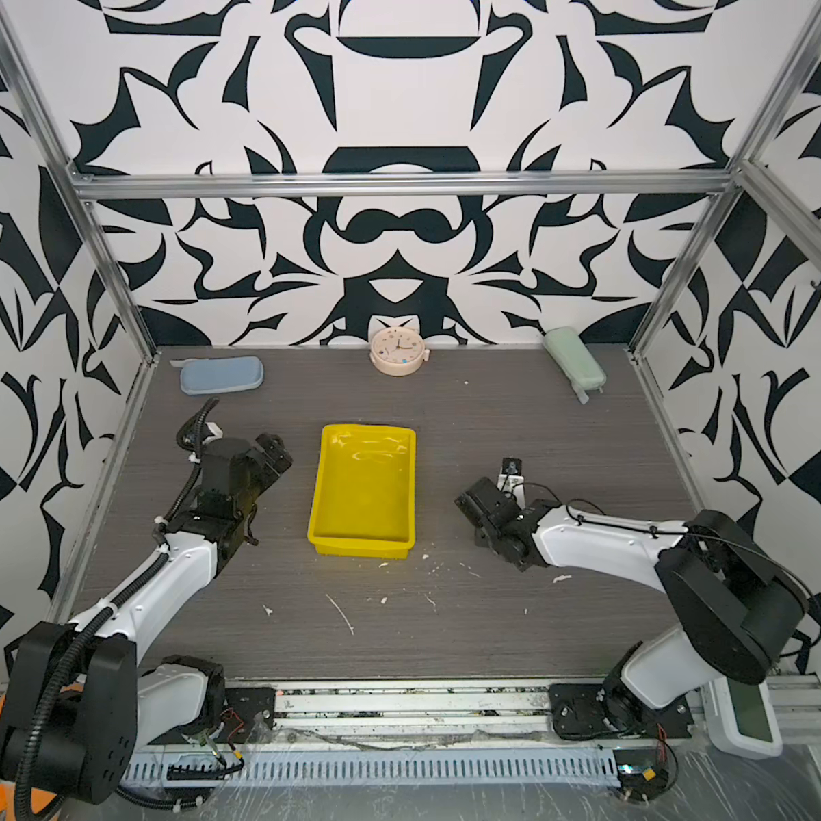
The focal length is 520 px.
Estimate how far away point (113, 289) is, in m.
1.106
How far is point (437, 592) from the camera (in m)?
0.874
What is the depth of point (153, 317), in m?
1.208
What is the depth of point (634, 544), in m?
0.528
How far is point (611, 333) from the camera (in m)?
1.245
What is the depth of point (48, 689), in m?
0.459
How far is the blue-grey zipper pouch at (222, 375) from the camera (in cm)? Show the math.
Real span ≈ 19.0 cm
Opposite edges: (179, 376), (264, 374)
Apparent span = √((264 − 179)² + (376 − 374)²) = 85 px
Distance = focal length × real span ÷ apparent span = 520 × 19.0 ÷ 85 = 116.2 cm
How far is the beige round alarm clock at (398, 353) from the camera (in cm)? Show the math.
Real span ≈ 13.0 cm
Opposite edges: (379, 334), (417, 372)
Apparent span = √((417 − 379)² + (372 − 334)²) = 54 px
Distance = focal length × real span ÷ apparent span = 520 × 13.0 ÷ 54 = 125.2 cm
